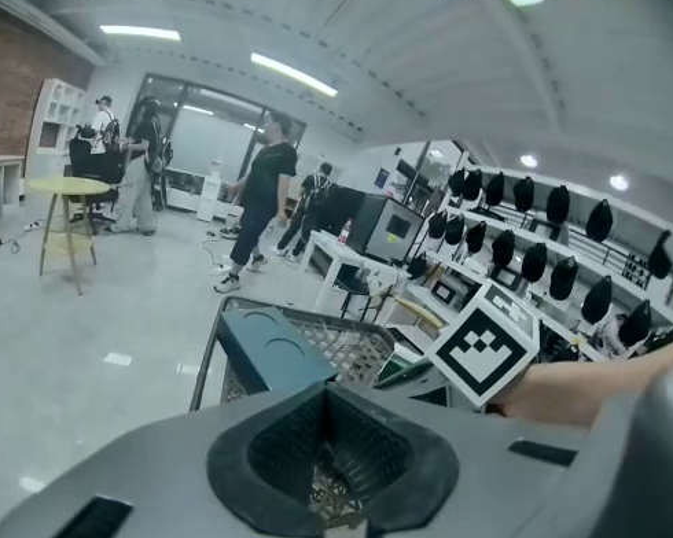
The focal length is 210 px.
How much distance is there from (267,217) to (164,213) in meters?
2.78

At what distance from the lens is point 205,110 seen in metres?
2.94

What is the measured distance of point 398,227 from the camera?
155.1cm

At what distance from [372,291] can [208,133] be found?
4173 mm

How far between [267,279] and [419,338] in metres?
1.79

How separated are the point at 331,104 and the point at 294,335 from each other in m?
4.34

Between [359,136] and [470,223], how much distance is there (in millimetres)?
3648

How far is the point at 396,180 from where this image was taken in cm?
503.7

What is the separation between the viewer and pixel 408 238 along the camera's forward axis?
162.4 cm

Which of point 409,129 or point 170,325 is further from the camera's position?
point 409,129

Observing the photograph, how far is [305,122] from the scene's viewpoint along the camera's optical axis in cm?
370.2

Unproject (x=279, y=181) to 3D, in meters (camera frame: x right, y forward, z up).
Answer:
(-0.445, 1.553, 0.703)

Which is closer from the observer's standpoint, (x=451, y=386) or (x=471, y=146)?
(x=451, y=386)

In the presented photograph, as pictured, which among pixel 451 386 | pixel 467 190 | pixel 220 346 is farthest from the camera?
pixel 467 190

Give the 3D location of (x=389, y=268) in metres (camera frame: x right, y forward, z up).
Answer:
(0.416, 1.611, 0.008)

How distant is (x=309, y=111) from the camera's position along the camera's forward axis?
3.62 meters

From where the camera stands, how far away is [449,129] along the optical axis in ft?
8.11

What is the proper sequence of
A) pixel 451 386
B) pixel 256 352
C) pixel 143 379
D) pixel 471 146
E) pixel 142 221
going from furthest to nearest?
1. pixel 471 146
2. pixel 142 221
3. pixel 143 379
4. pixel 256 352
5. pixel 451 386

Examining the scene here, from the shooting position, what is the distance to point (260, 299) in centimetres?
181.8

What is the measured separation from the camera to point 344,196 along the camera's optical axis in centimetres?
184.0

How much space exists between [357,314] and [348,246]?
36.19 inches

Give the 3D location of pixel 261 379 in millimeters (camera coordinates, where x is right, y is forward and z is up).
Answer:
(-120, 294, -180)

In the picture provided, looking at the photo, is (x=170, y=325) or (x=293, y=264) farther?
(x=293, y=264)
